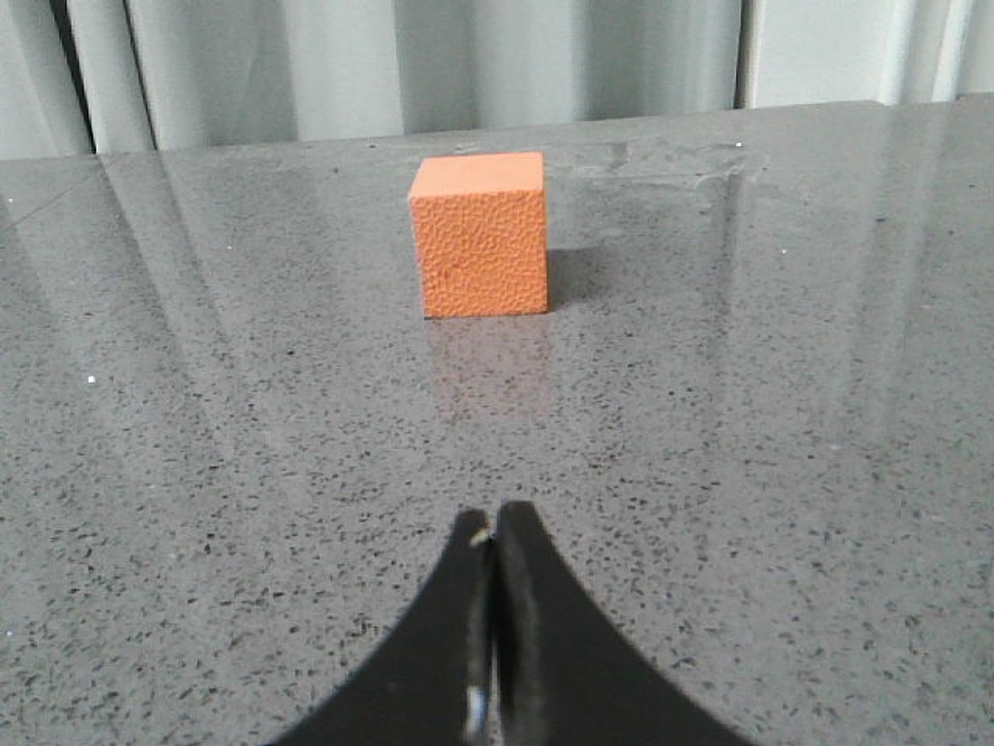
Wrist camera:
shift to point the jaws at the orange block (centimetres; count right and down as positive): -1, +0
